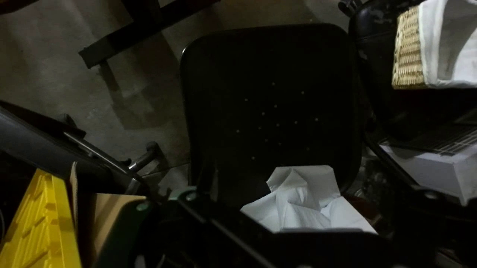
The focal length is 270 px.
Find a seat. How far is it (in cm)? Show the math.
Pixel: (270, 88)
Opposite edges: (187, 123), (360, 106)
Size in pixels = sqrt((360 - 187)**2 + (123 - 106)**2) = 174 px
Physical size ~ 39.3 cm
Distance from the camera = focal length * physical size / size in pixels = 270 * 39.3 / 174 = 61.0 cm
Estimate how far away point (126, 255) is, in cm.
8.3
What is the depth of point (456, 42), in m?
1.01
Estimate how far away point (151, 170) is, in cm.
131.6
